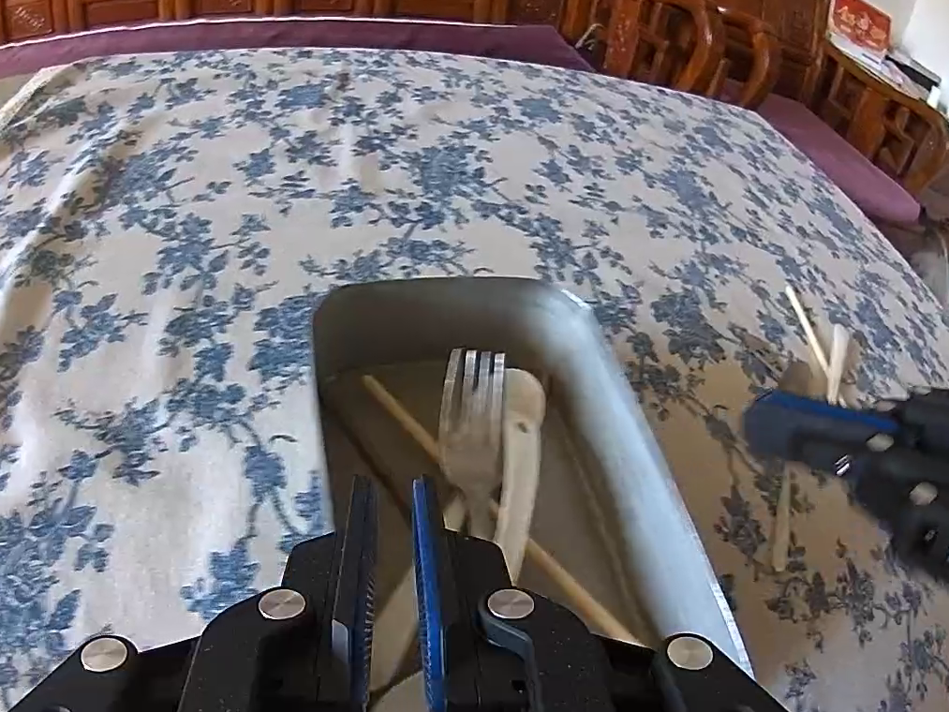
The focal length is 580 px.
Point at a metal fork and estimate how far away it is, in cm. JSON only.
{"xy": [472, 398], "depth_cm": 23.5}
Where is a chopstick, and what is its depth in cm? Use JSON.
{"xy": [561, 576], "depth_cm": 20.6}
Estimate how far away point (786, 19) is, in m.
1.141
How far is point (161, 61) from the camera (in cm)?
55.2
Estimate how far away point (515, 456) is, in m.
0.218
